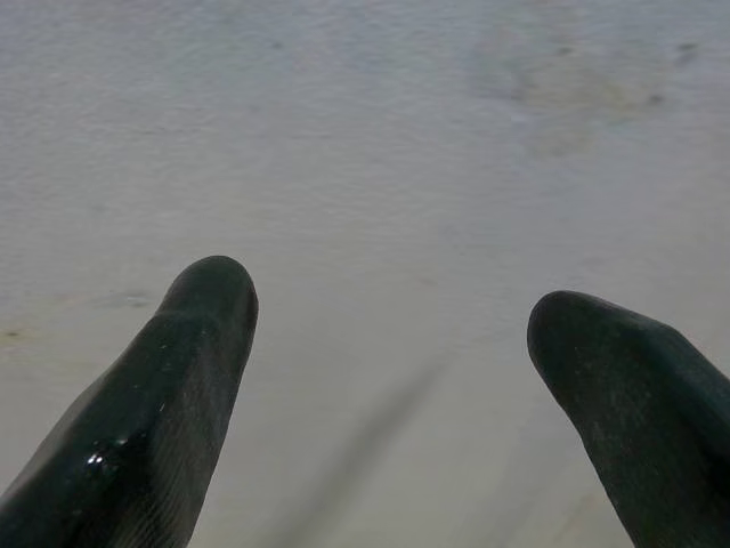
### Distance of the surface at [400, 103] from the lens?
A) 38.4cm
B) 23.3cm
B

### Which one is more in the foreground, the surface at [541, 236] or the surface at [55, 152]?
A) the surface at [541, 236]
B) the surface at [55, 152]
B

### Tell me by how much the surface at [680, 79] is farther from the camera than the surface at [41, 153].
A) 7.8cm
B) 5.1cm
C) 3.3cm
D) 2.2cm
C

